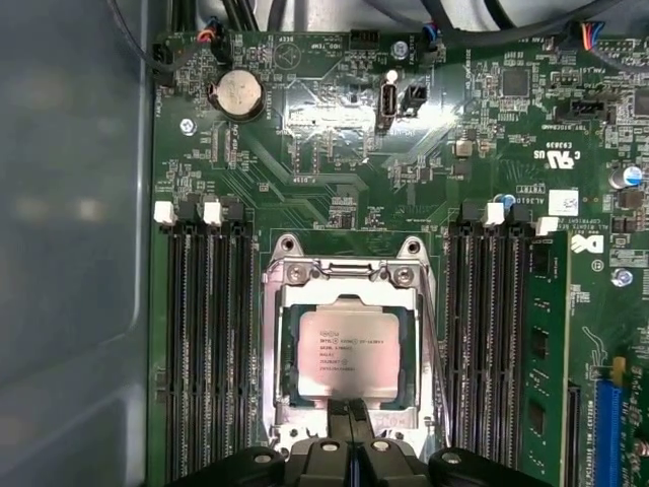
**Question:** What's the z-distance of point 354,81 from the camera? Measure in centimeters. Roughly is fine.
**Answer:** Close to 18 cm.

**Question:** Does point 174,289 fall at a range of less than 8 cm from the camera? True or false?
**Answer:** false

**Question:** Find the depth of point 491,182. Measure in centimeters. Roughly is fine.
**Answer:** It's 18 cm away.

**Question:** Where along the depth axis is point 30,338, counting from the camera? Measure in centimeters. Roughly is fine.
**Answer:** I'd estimate 11 cm.

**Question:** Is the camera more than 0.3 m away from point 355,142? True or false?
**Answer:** false

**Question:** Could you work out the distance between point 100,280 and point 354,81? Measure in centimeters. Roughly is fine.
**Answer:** roughly 13 cm

